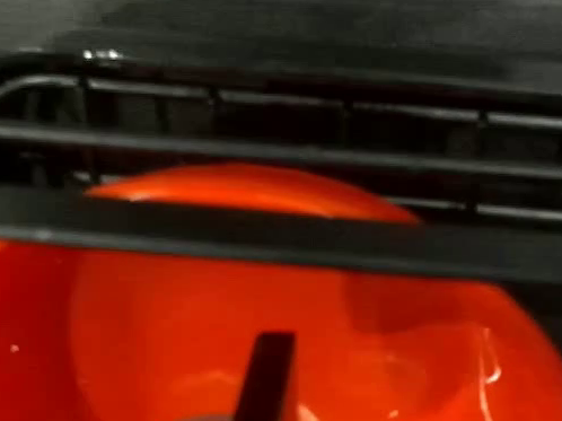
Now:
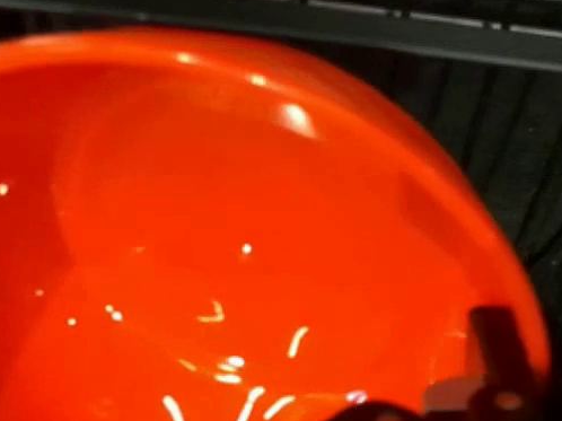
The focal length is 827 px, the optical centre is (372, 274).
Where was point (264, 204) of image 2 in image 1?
out of view
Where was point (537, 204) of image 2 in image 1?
out of view
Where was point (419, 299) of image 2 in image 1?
out of view
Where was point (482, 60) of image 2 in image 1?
[547, 280]
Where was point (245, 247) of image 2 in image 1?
out of view
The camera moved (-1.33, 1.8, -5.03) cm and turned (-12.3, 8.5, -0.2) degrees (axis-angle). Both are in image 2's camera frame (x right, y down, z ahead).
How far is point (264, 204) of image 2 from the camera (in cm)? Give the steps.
Match in image 1: out of view, so can't triangulate
Depth by eye ≈ 18.7 cm
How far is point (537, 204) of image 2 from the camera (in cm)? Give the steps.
Match in image 1: out of view, so can't triangulate
Depth by eye ≈ 29.7 cm
